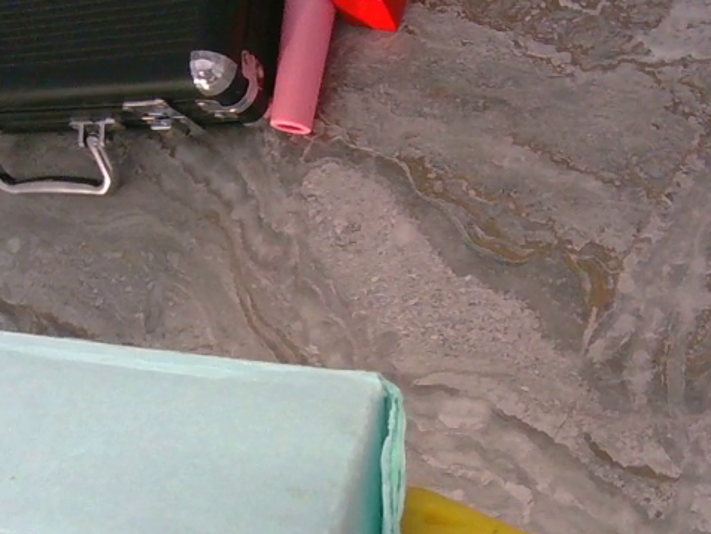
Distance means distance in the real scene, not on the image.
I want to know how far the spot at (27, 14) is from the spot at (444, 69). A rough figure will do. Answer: about 22 centimetres
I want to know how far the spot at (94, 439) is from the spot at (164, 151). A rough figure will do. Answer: about 31 centimetres
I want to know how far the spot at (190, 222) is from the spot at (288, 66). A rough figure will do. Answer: about 10 centimetres
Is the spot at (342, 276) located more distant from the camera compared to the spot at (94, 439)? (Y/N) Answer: Y
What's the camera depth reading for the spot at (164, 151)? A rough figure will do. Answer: about 35 centimetres
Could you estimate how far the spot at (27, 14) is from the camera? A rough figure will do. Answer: about 32 centimetres
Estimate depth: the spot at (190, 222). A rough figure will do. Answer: about 34 centimetres
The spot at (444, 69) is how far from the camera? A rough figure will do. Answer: about 30 centimetres
